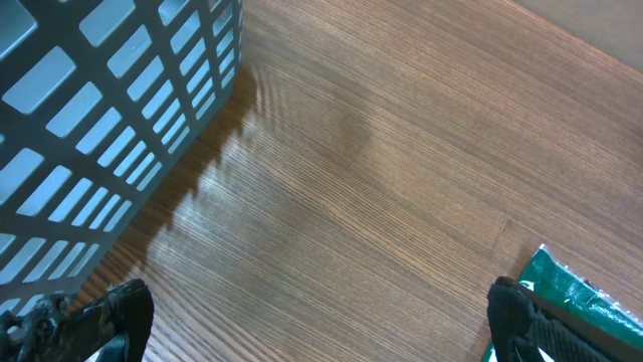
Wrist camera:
* **the green packet forward offset from the fingertips along the tool axis:** 6.8 inches
* **the green packet offset left or right of the gripper:** 8.7 inches to the right
